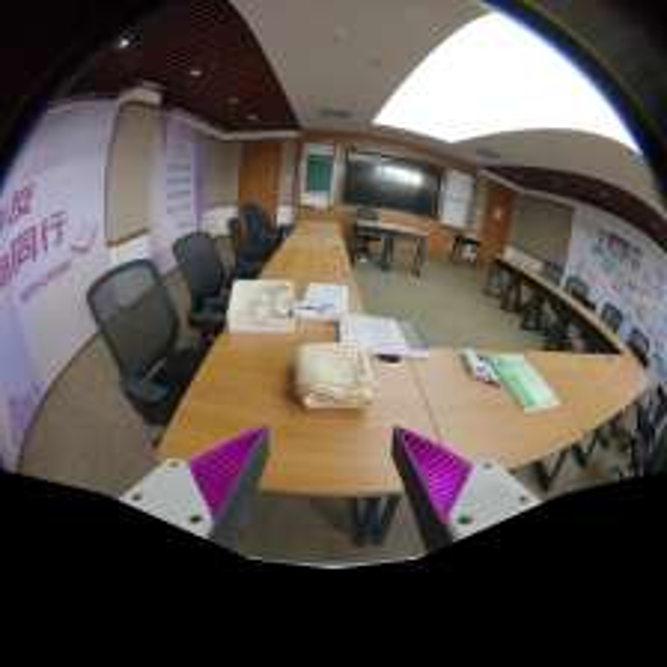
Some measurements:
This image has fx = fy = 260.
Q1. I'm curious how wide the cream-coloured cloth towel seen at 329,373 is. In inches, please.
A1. 6.8 inches.

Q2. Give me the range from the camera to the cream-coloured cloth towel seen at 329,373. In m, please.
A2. 0.600 meters.

